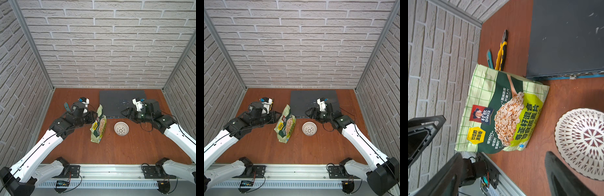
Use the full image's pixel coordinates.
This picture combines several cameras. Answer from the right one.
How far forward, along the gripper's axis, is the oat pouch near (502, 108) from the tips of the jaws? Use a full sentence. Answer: The forward distance from the fingertips along the approach axis to the oat pouch near (502, 108) is 0.166 m.
